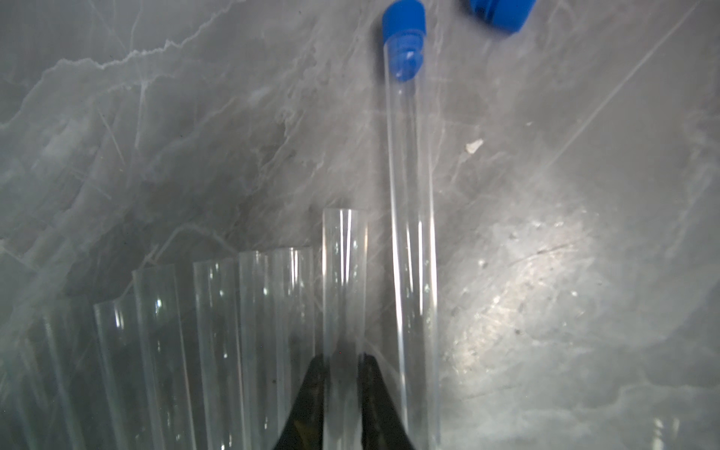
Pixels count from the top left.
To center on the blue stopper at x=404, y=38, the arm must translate right.
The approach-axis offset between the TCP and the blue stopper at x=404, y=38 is 50 mm.
